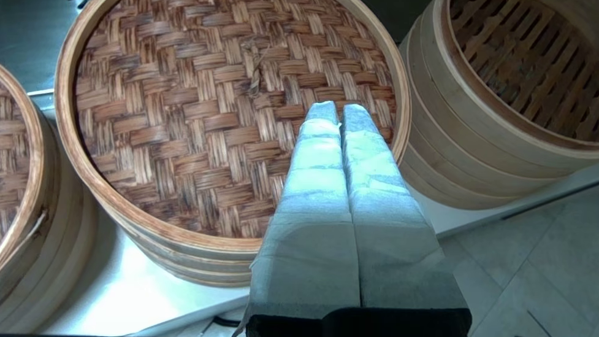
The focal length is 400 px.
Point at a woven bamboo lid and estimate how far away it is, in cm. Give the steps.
Position in the image: (219, 40)
Edges: (83, 178), (361, 3)
Size in pixels = sqrt((361 - 83)^2 + (178 - 3)^2) = 328 px
Real size ≈ 26.3 cm
Depth = focal length * real size / size in pixels = 400 * 26.3 / 328 = 32.1 cm
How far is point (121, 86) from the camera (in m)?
0.287
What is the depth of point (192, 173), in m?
0.269
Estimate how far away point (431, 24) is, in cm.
42.1
